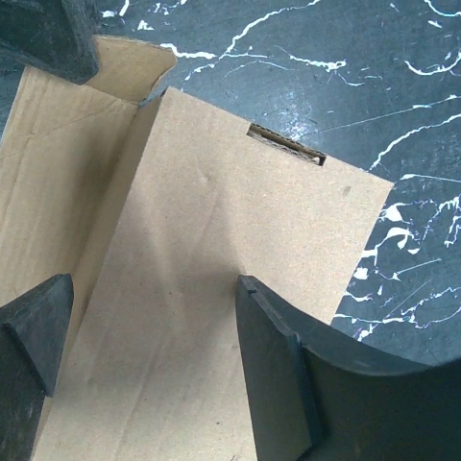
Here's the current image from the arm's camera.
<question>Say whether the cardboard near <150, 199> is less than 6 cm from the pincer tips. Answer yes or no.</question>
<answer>yes</answer>
